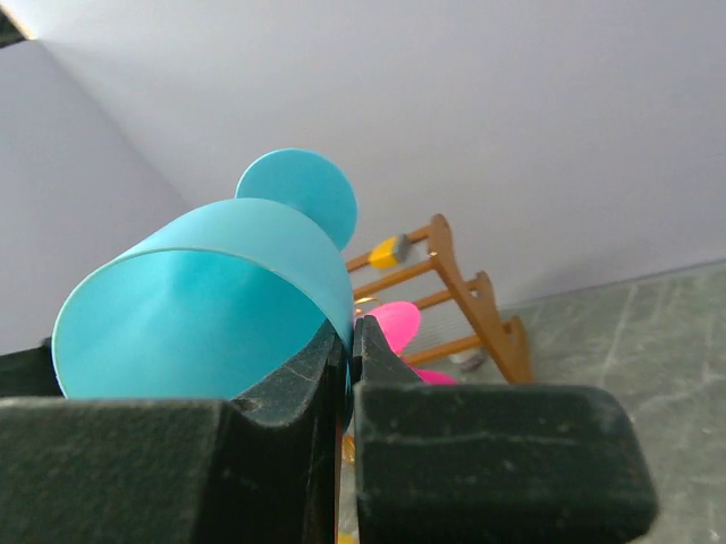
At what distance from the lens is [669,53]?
530mm

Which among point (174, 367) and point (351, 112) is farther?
point (351, 112)

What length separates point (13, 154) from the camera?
0.79m

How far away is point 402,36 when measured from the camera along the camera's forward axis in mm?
641

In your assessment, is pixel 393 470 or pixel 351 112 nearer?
pixel 393 470

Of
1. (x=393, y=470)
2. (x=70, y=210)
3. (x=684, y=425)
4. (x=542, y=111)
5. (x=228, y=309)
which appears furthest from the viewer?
(x=70, y=210)

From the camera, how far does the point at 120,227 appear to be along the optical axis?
905mm

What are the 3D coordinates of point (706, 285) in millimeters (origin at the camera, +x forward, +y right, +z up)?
(646, 490, -24)

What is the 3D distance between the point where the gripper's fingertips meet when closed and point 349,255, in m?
0.82

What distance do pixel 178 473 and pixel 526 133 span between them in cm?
71.1

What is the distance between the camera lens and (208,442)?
32mm

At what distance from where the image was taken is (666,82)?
1.806ft

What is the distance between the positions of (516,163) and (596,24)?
0.21 meters

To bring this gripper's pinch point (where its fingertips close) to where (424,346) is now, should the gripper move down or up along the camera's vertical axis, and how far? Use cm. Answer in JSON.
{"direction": "down", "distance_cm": 11.6}

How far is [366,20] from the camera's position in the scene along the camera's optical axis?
0.65 metres

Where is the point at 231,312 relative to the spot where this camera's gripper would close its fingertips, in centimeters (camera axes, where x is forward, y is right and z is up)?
(2.4, -5.1, 0.0)

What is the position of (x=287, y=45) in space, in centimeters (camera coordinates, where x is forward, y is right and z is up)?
(71.6, -13.6, 36.0)

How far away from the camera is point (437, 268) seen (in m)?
0.53

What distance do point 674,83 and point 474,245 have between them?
15.27 inches

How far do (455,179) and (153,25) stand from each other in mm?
594

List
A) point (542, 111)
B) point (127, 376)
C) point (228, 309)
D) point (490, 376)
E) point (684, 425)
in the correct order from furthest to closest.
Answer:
point (490, 376) > point (542, 111) > point (684, 425) > point (228, 309) > point (127, 376)

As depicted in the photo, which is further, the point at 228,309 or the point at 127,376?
the point at 228,309

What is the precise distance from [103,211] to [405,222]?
60.3 centimetres

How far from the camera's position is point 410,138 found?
74.1 centimetres

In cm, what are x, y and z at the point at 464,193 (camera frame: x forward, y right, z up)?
(76.9, 16.0, 13.0)

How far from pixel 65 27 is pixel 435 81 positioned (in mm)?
713

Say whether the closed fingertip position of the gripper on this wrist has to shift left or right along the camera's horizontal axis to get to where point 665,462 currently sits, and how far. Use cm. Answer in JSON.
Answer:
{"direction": "right", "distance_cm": 33.3}
